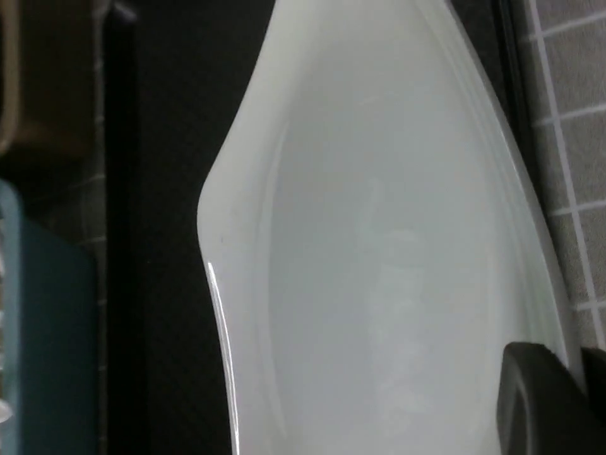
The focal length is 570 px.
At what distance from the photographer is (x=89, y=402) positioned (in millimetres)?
412

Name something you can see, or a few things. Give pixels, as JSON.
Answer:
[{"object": "plate", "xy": [382, 252]}]

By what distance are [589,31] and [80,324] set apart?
14.63 inches

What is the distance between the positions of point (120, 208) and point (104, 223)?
23mm

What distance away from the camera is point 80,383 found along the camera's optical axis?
1.332 feet

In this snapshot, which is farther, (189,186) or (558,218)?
(189,186)

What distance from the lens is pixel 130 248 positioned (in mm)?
432

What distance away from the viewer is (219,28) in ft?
1.38

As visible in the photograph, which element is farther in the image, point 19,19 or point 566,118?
point 19,19

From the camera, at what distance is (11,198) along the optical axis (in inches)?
14.65

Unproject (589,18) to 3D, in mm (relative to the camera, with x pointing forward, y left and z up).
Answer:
(293, -151, 110)

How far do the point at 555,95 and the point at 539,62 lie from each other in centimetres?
2.1

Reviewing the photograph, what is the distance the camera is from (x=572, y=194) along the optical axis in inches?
11.12

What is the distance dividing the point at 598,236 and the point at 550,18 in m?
0.12

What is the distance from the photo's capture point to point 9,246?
36.5 centimetres

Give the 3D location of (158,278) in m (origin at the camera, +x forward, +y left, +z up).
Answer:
(0.413, 0.102, -0.036)

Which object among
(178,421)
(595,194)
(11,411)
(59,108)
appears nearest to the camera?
(595,194)

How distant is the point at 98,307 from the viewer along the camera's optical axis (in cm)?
43.8
